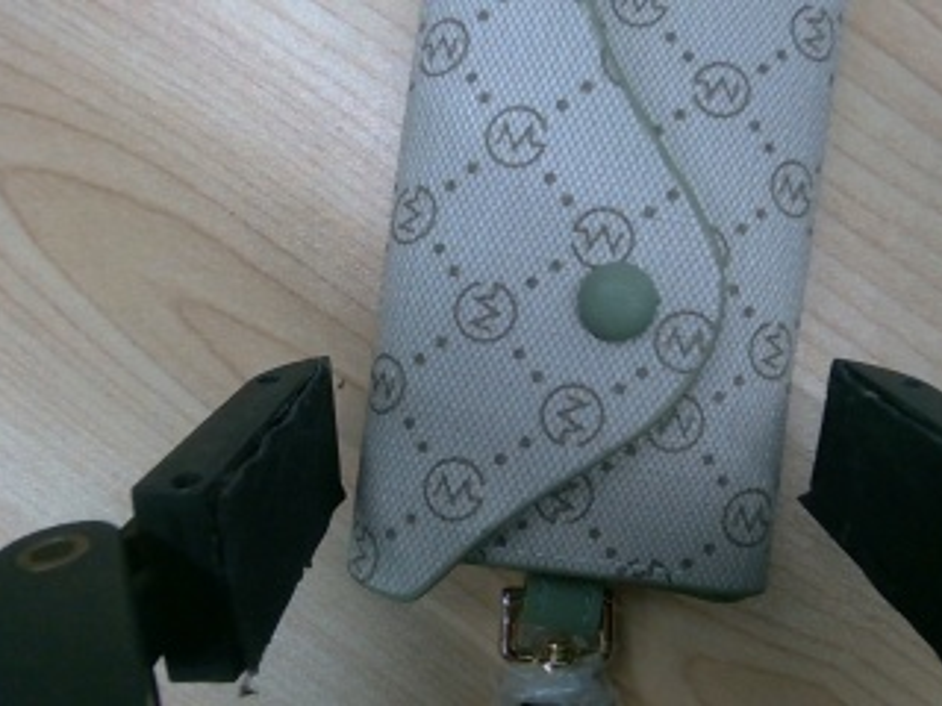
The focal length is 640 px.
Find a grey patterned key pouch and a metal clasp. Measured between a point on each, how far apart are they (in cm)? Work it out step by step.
Grey patterned key pouch: at (604, 280), depth ≈ 8.4 cm
Metal clasp: at (554, 625), depth ≈ 10.1 cm
Difference in the image plane ≈ 5.3 cm
Depth difference = 10.1 - 8.4 = 1.7 cm
Straight-line distance = √(difference in the image plane² + depth difference²) = √(5.3² + 1.7²) = 5.6 cm
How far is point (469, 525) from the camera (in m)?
0.085
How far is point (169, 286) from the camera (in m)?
0.111
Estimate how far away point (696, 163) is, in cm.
9.1
